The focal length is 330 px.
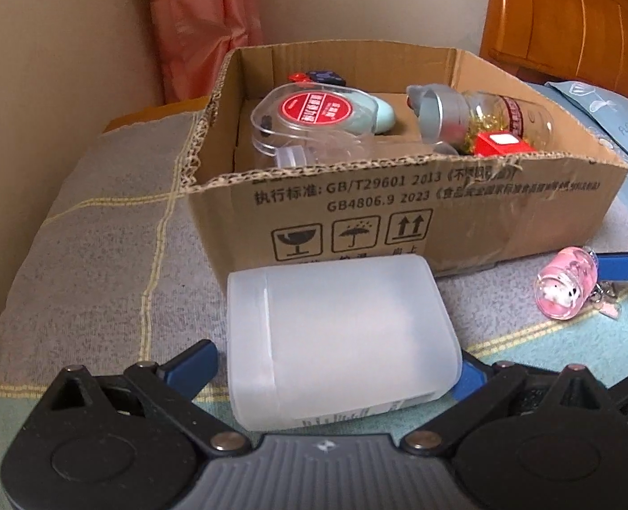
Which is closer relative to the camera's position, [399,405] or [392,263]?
[399,405]

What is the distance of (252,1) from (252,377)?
79.5 cm

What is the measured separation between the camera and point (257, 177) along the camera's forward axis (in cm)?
10.8

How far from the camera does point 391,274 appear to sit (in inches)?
5.04

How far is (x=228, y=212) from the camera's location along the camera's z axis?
0.116 metres

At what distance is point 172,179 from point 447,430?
0.252m

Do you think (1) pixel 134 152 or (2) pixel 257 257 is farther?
(1) pixel 134 152

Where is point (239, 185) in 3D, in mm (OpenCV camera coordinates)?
(-25, -23, 108)

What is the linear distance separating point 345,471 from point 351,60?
34.7cm

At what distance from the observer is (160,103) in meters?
0.661

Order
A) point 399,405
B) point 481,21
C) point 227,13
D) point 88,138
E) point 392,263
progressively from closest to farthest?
point 399,405, point 392,263, point 88,138, point 227,13, point 481,21

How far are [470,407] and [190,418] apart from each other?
66mm

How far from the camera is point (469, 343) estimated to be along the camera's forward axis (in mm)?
150

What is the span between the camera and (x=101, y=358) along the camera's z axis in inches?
5.69

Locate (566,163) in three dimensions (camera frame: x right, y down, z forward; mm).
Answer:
(122, -46, 122)

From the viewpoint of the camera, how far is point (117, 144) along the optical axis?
28.9 cm

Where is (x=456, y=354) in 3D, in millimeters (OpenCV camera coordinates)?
(50, 35, 105)

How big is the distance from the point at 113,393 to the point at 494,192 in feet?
0.535

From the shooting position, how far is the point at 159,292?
0.174 metres

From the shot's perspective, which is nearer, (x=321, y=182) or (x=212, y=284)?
(x=321, y=182)

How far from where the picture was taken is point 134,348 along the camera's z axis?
151 mm

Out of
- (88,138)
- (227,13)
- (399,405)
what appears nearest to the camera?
(399,405)

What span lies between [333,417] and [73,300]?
172mm
